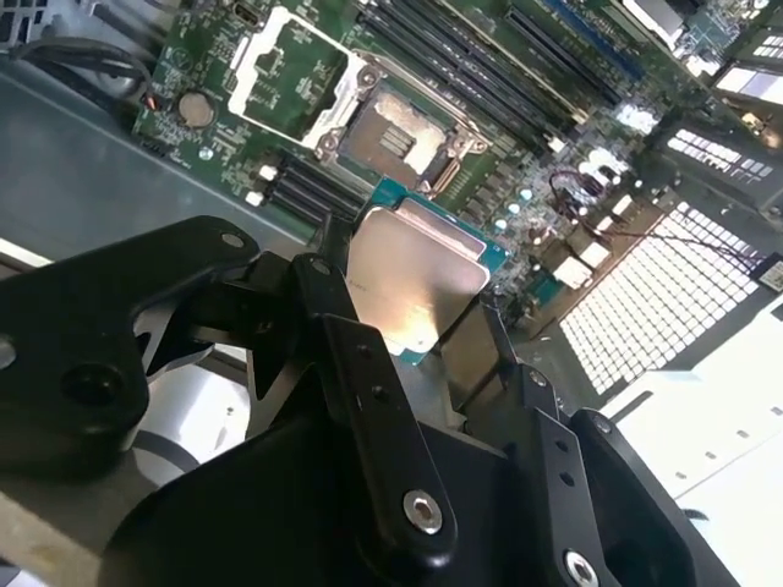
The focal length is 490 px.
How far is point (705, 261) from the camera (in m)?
0.261
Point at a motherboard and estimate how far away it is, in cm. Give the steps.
Location: (295, 103)
Edges: (148, 146), (644, 146)
Size in pixels = 644 - 148 = 496 px
Actual size ≈ 32.5 cm
Distance = focal length * actual size / size in pixels = 490 * 32.5 / 496 = 32.1 cm
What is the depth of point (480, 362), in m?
0.134
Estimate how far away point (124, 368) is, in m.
0.067
